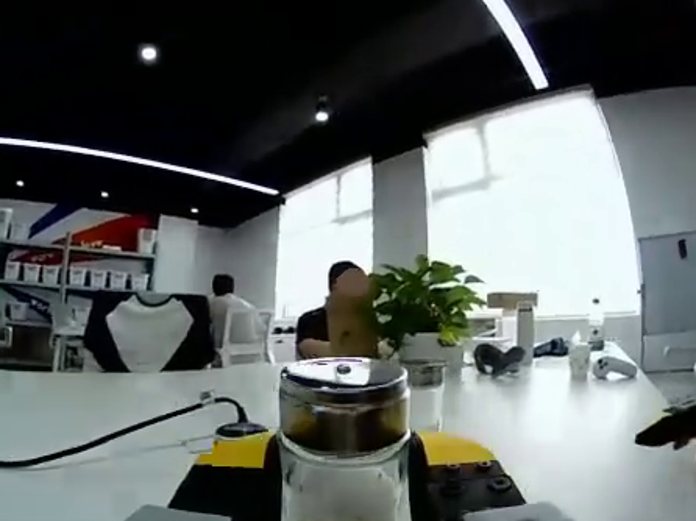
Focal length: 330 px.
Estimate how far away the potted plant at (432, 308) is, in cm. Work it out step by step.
True size ~ 29.2 cm
Edges: (375, 304), (469, 311)
Size in the image = sqrt((469 - 375)**2 + (311 - 304)**2) = 94 px
Depth = focal length * true size / size in the image = 330 * 29.2 / 94 = 102.5 cm
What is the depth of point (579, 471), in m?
0.246
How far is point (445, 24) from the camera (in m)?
1.698
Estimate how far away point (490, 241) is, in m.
2.408
